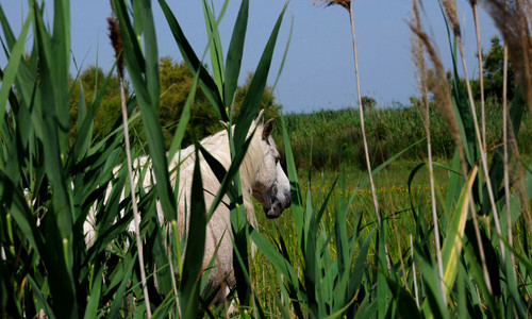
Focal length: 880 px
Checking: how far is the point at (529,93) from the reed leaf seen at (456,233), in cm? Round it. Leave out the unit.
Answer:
42
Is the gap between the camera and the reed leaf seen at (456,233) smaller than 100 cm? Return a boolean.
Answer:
false
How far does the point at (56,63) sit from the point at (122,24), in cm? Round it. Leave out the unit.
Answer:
22
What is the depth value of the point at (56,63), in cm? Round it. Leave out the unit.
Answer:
239
